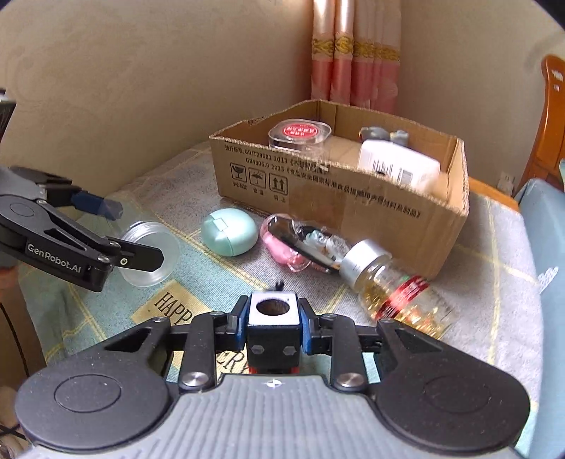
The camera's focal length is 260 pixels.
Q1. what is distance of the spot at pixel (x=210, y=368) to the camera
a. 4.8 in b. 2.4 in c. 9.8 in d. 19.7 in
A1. b

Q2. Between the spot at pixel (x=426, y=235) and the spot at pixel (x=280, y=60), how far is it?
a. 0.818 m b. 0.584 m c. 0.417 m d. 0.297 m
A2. b

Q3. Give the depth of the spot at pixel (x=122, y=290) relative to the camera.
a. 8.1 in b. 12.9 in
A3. a

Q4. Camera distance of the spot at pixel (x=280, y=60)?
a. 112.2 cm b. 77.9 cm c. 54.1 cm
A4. c

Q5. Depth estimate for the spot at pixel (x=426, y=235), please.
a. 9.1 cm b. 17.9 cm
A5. b

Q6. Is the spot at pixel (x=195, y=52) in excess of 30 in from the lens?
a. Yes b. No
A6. b

